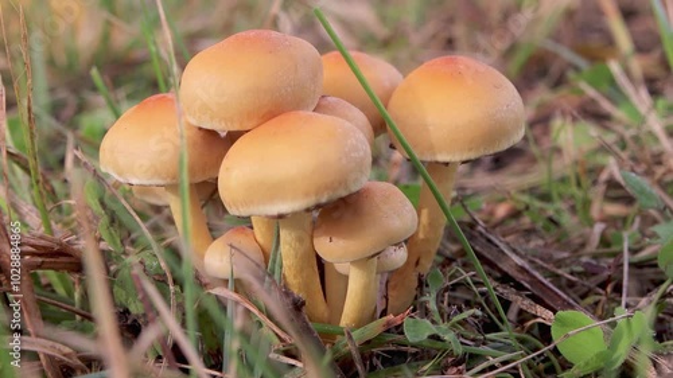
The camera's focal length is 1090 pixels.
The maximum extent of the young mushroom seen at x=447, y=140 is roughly 7 cm.
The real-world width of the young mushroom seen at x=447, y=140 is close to 3 cm.
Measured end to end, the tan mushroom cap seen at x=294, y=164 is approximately 4 cm.
